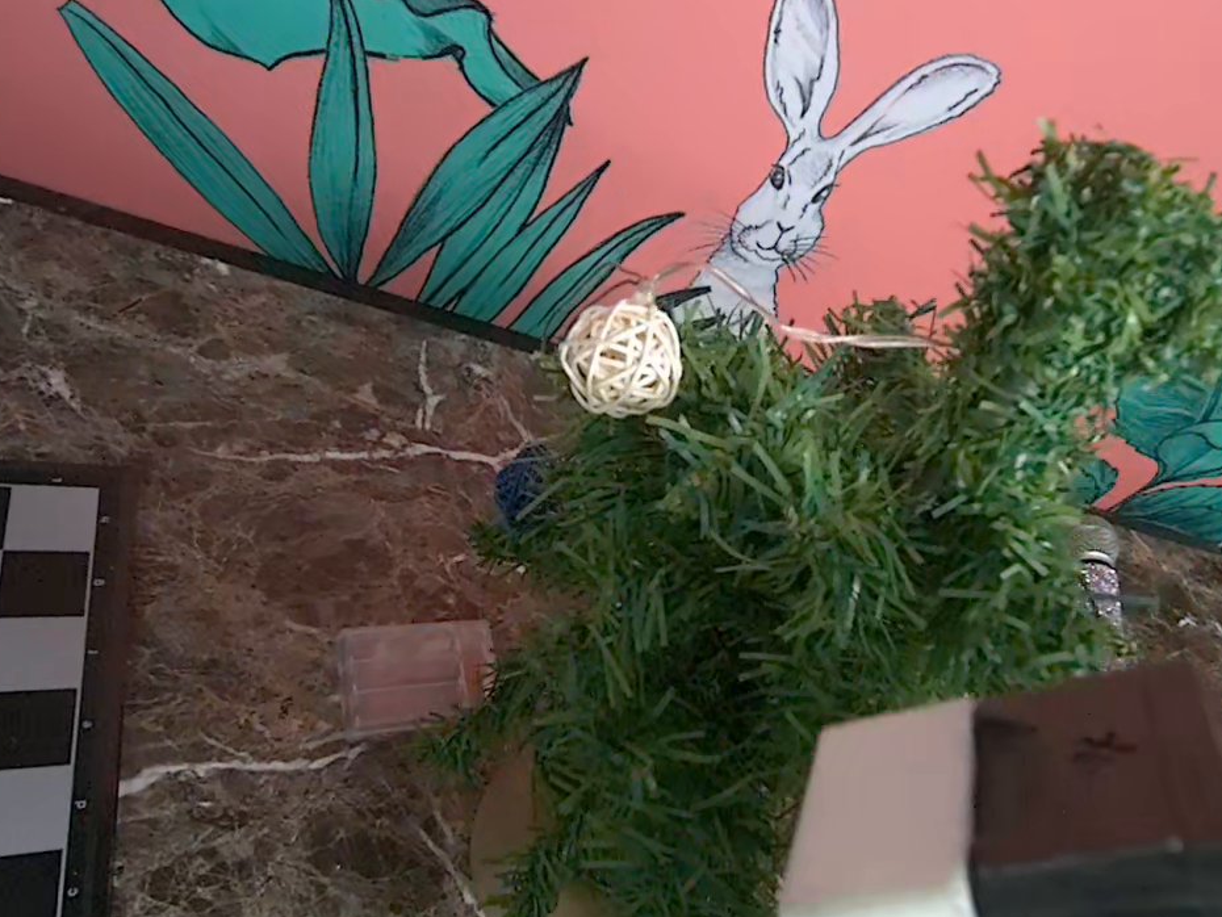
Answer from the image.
Operator: Determine whether the wicker ball at pixel 619,344 is narrower than 2.7 inches.
Robot: Yes
Operator: depth of the wicker ball at pixel 619,344
Tell me briefly.
Robot: About 9.1 inches from the camera.
